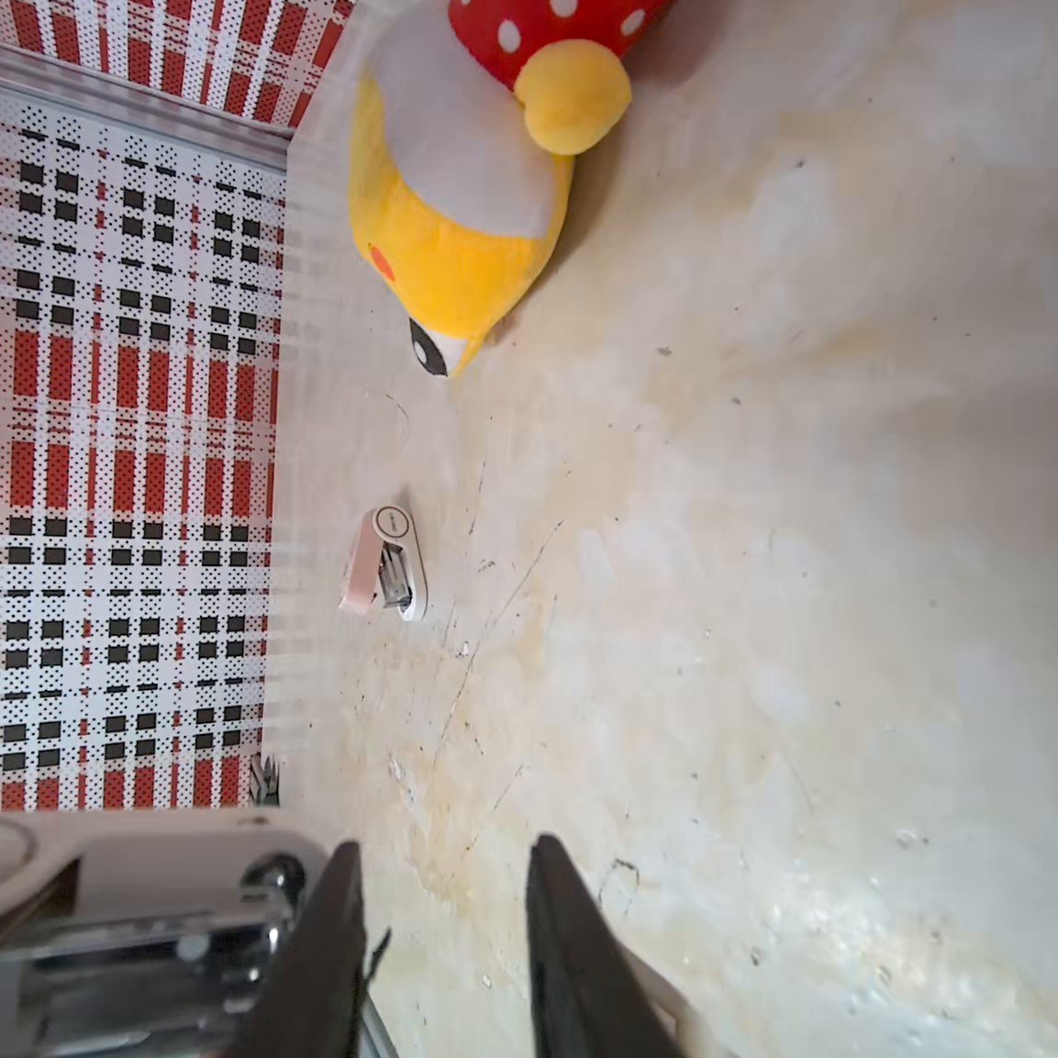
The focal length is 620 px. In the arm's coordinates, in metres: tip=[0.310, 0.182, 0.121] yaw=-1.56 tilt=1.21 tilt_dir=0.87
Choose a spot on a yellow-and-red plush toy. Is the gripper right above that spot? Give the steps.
Yellow-and-red plush toy: pixel (496, 81)
Going straight down, the gripper lands at: (860, 800)
Error right in the image: about -0.056 m
Error up in the image: about 0.208 m
Image right, in the arm's axes = (cos(yaw), sin(yaw)) = (cos(-1.56), sin(-1.56)) = (0.011, -1.000)
Image up, in the arm's axes = (-sin(yaw), cos(yaw)) = (1.000, 0.011)
Move = error right * image right + error up * image up = -0.056 * (0.011, -1.000) + 0.208 * (1.000, 0.011) = (0.207, 0.058) m
Target = tip + move = (0.310, 0.182) + (0.207, 0.058) = (0.517, 0.240) m
Distance to move = sqrt(0.207^2 + 0.058^2) = 0.215 m
Lined up (within 0.02 m)? 0.215 >= 0.02, so no
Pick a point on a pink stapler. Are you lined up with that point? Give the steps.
Pink stapler: pixel (386, 574)
Going straight down, the gripper lands at: (860, 800)
Error right in the image: about -0.246 m
Error up in the image: about 0.077 m
Image right, in the arm's axes = (cos(yaw), sin(yaw)) = (cos(-1.56), sin(-1.56)) = (0.011, -1.000)
Image up, in the arm's axes = (-sin(yaw), cos(yaw)) = (1.000, 0.011)
Move = error right * image right + error up * image up = -0.246 * (0.011, -1.000) + 0.077 * (1.000, 0.011) = (0.074, 0.247) m
Target = tip + move = (0.310, 0.182) + (0.074, 0.247) = (0.384, 0.429) m
Distance to move = sqrt(0.074^2 + 0.247^2) = 0.258 m
Lined up (within 0.02 m)? 0.258 >= 0.02, so no
